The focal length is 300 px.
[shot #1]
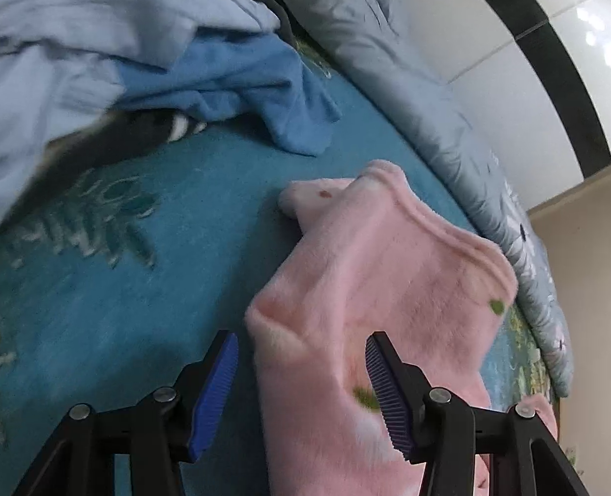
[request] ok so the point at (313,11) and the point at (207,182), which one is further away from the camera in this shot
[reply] point at (313,11)
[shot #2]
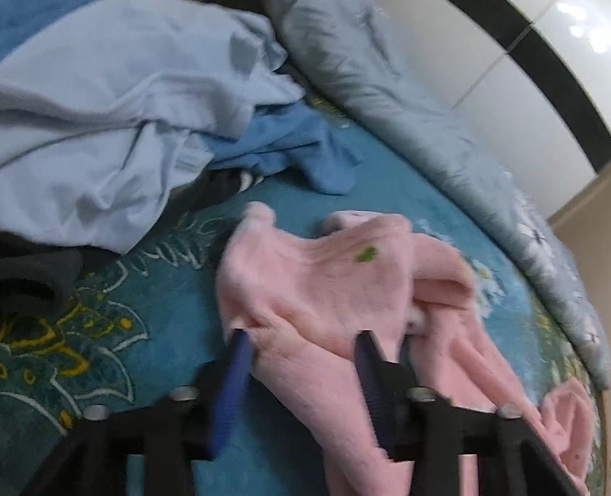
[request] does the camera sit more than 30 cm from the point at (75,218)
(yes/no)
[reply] No
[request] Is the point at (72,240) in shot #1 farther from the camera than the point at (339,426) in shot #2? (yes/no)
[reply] No
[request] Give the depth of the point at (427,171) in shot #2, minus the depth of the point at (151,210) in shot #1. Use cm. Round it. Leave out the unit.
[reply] 40
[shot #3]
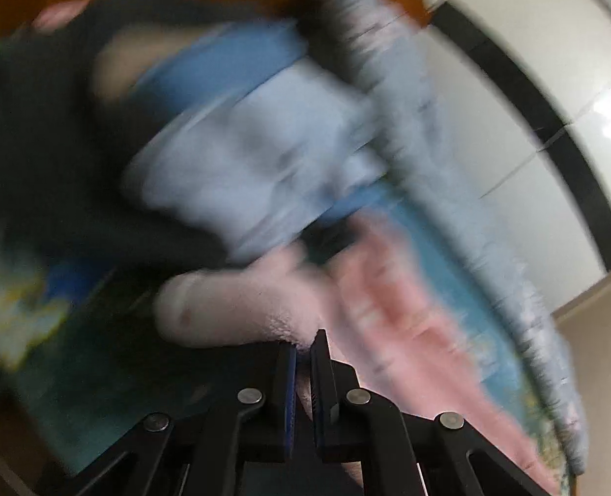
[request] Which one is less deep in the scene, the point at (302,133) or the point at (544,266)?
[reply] point at (302,133)
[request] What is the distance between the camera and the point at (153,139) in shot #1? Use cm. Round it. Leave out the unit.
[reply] 16
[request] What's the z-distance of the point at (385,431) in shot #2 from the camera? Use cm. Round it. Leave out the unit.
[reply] 7
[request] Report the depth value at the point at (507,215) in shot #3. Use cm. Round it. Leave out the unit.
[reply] 160
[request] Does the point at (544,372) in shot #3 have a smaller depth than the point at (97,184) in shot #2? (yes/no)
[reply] No
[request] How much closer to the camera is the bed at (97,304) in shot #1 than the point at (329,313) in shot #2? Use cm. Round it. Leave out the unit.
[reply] 8
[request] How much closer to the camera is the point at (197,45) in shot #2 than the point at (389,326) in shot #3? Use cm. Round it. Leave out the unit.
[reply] 13
